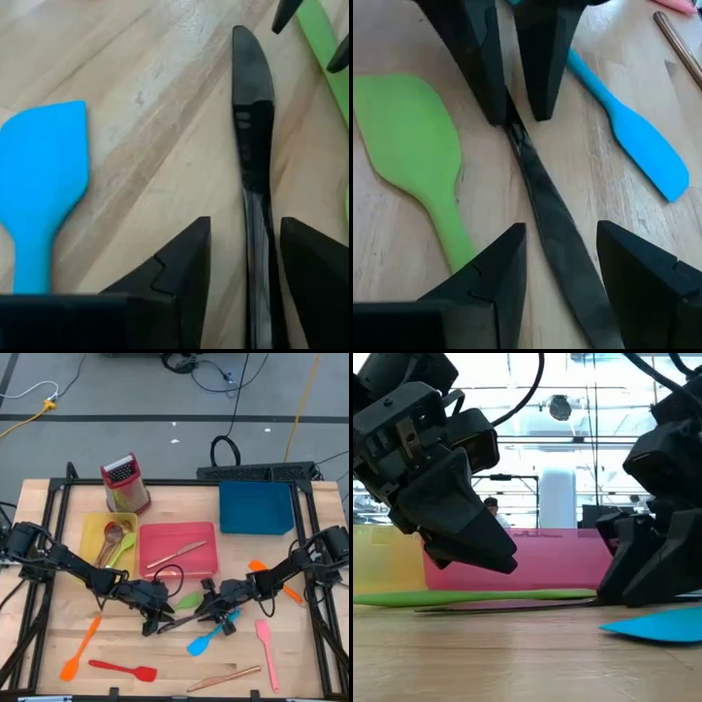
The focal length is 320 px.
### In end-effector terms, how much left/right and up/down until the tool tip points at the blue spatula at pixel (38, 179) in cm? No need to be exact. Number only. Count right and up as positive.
-7, 1

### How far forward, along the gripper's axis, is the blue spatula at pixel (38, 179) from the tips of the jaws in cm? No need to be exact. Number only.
1

